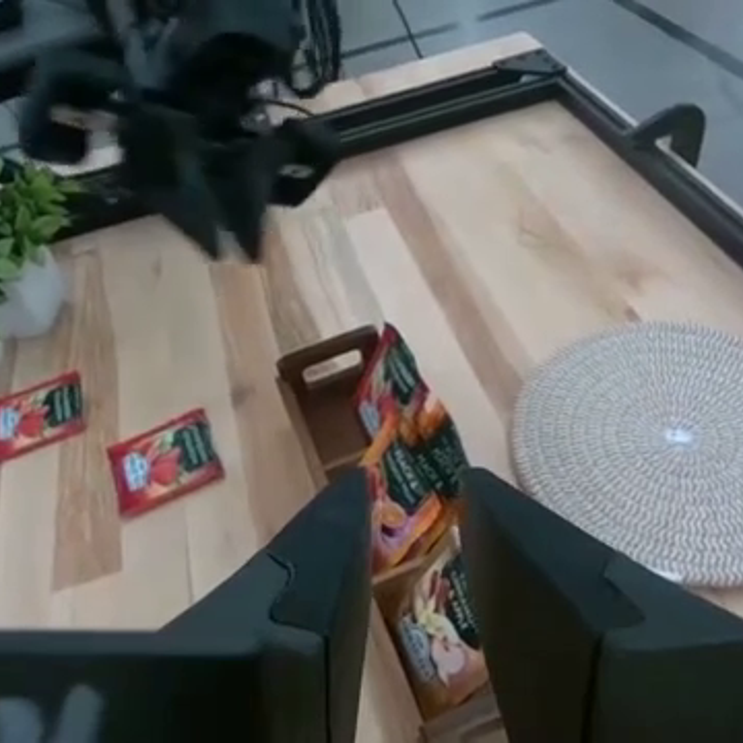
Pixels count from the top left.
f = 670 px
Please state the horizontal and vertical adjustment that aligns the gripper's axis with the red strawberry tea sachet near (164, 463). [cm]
Shift 14.2 centimeters to the left and 16.6 centimeters down.
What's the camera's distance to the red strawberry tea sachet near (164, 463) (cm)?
Somewhere near 46.9 centimeters.
